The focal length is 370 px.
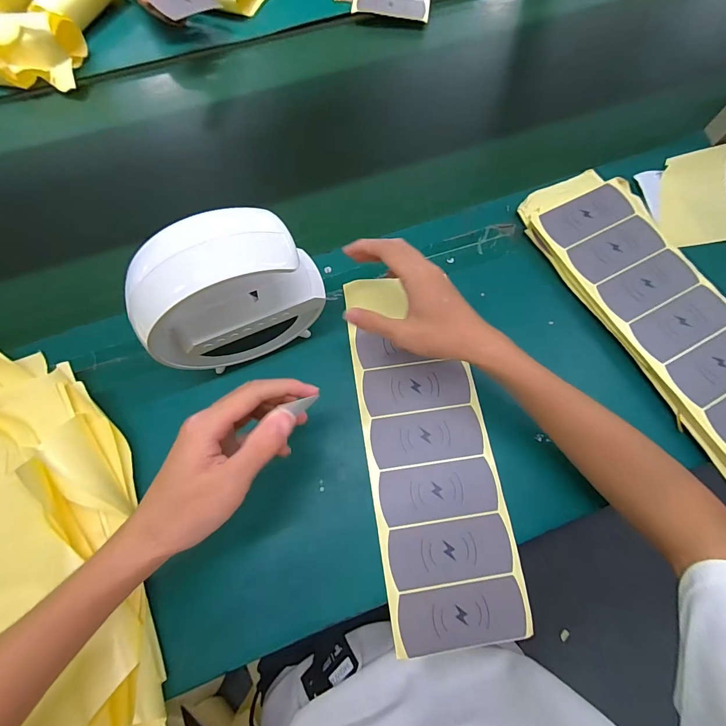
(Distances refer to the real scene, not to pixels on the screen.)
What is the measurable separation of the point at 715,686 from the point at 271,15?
88.1 cm

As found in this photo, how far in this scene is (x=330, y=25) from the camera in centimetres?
56.6

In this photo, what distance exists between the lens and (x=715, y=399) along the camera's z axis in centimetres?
34.5

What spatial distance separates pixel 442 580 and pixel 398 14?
778 mm

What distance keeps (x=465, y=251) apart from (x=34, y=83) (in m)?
0.647

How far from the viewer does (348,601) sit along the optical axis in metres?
0.311

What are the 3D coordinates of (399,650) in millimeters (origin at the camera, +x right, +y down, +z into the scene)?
(31, 238, 305)

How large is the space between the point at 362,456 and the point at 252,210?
0.760 ft

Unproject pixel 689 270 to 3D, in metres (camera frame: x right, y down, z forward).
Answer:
(0.348, -0.098, 0.393)

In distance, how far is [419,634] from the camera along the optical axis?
1.005 ft

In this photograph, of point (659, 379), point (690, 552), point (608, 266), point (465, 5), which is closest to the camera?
point (690, 552)

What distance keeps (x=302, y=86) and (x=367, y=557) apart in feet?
2.087

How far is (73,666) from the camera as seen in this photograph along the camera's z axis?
275 mm

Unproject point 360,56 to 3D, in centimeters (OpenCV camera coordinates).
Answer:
(-0.4, -46.7, 56.0)

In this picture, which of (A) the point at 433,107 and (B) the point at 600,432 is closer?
(B) the point at 600,432

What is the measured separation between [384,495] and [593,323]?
28.3 cm

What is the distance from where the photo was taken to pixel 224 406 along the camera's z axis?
8.82 inches

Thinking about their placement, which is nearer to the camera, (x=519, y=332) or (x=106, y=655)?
(x=106, y=655)

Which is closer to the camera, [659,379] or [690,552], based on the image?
[690,552]

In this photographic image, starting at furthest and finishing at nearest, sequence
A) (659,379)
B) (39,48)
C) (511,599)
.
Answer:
1. (39,48)
2. (659,379)
3. (511,599)

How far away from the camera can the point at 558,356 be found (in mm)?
400

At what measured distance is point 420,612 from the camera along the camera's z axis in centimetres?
31.1

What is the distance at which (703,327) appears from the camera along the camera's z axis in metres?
0.370
